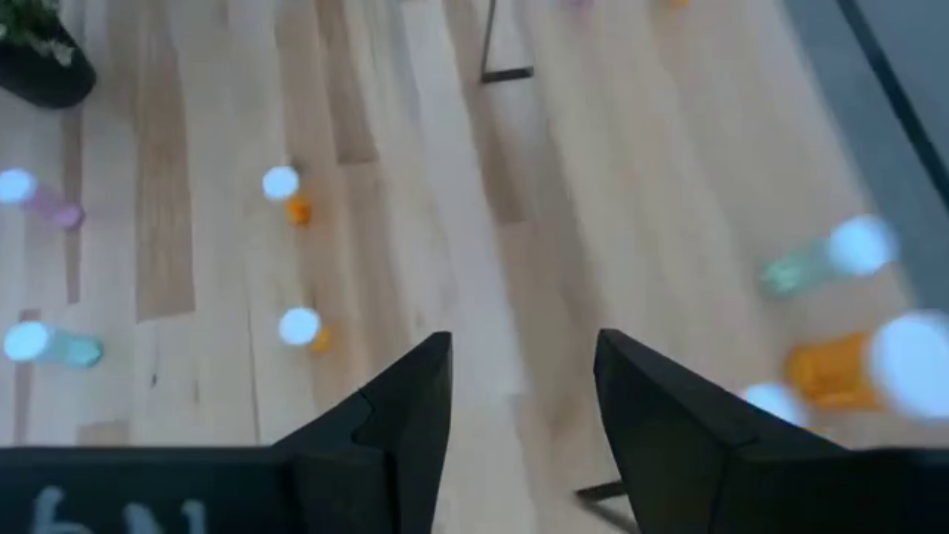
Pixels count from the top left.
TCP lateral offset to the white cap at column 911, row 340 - right 18.5 centimeters
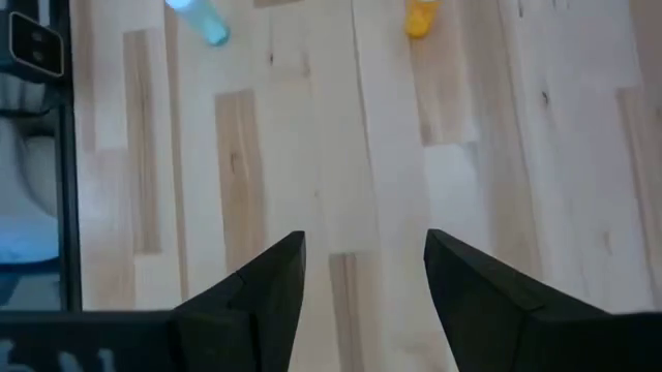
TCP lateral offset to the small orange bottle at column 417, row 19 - right 5.2 centimeters
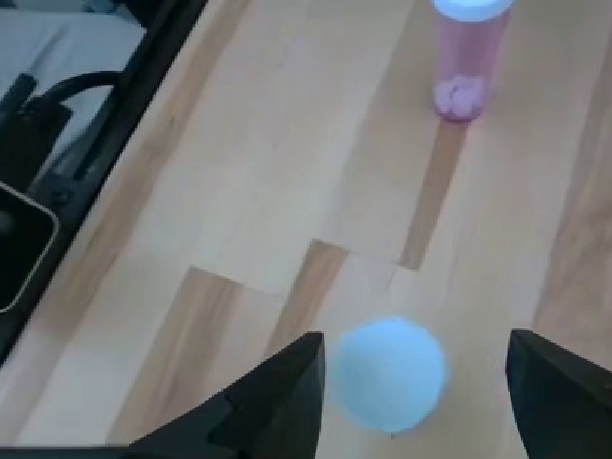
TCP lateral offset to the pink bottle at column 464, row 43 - right 1.9 centimeters
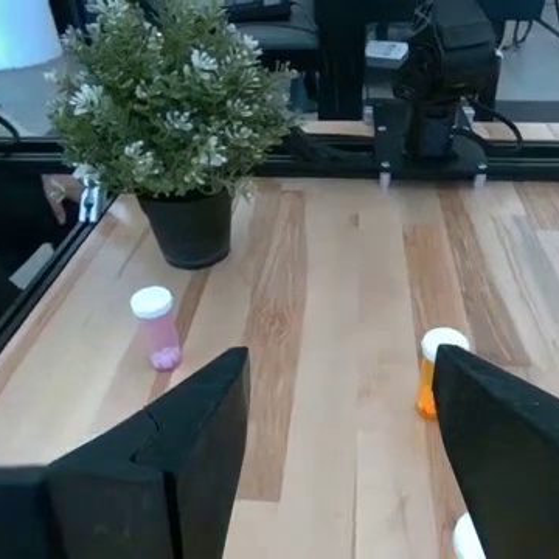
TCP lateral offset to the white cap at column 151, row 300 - left 11.1 centimeters
